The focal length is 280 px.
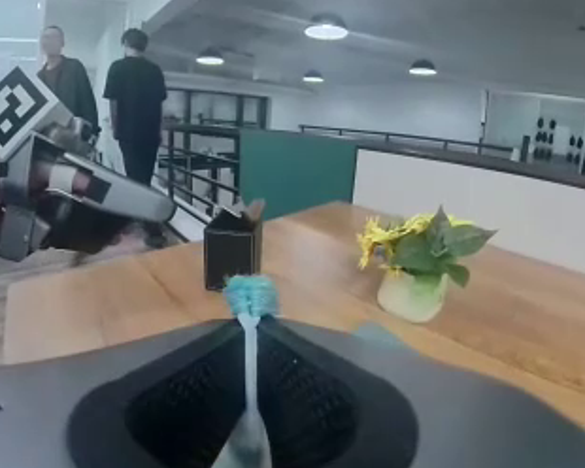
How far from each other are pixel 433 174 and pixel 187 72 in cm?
507.5

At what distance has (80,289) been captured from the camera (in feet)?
1.395

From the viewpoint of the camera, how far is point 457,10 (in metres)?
3.206

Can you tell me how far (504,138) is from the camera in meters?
4.655

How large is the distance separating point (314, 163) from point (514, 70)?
5427 mm

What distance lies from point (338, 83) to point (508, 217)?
539.4 centimetres

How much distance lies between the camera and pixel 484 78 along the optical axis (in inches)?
166.73

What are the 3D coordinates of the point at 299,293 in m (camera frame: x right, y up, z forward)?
(0.012, -0.106, 0.518)

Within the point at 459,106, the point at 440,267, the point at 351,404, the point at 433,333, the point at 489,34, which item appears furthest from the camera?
the point at 459,106

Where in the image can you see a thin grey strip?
[236,455]

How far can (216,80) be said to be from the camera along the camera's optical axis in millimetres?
4717

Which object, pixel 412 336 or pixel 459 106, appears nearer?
pixel 412 336

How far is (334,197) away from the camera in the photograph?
110.0 cm

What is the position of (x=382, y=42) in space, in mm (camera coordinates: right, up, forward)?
(1686, 3289, 4273)

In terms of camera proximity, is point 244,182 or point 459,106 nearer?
point 244,182

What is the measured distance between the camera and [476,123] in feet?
14.981

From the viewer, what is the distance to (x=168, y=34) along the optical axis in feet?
12.446

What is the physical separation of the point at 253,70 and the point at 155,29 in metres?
2.682
